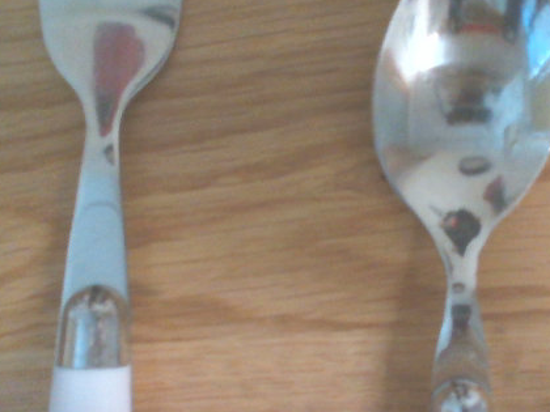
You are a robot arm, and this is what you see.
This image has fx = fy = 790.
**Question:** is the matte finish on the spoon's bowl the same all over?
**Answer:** The spoon's bowl isn't matte, it's shiny and shows reflections.

**Question:** How far off is the white-handled fork located at column 92, row 259 from whoever took this picture (cm)?
**Answer:** 14.2 cm

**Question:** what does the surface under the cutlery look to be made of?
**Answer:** It looks like wood, with visible grain.

**Question:** depth from camera for the spoon located at column 469, row 88
(Unit: cm)
**Answer:** 13.5 cm

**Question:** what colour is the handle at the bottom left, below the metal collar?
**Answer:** The handle is white.

**Question:** What's the depth to pixel column 544, row 105 (cm)?
**Answer:** 13.7 cm

